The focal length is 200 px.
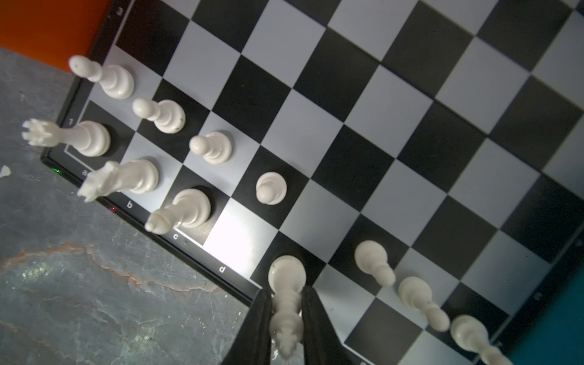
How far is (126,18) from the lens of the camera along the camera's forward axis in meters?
0.110

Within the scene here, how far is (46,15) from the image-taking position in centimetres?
9.8

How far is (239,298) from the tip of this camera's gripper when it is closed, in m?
0.036

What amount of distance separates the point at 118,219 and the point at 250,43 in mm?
135

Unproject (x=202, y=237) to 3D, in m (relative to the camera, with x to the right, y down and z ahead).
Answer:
(-0.047, 0.030, 0.116)

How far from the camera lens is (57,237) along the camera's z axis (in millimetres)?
142

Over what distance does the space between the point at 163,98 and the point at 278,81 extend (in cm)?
6.4

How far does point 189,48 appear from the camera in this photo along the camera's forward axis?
4.26 inches

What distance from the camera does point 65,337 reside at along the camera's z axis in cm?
14.8

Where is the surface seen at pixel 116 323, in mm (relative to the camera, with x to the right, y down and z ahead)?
(-120, 94, 144)

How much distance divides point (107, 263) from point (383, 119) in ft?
0.639

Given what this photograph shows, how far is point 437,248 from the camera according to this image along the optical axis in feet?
0.353

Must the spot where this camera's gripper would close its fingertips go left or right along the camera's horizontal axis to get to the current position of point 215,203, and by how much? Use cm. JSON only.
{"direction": "left", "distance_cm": 3.8}

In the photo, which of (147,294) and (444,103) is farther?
(147,294)

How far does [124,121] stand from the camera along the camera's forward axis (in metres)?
0.114

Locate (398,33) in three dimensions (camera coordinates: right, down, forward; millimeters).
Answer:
(55, -68, 100)

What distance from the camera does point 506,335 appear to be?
109 millimetres

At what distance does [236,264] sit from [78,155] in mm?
109

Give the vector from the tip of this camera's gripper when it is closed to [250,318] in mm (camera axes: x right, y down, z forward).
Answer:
(-12, -5, -21)

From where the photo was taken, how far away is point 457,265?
0.108 m

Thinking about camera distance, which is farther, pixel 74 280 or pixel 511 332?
pixel 74 280

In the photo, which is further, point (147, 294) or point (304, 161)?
point (147, 294)

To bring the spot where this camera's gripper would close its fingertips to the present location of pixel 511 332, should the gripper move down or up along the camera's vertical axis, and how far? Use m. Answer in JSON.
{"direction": "down", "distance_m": 0.025}

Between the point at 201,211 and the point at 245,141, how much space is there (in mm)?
42

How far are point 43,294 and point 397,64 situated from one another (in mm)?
268
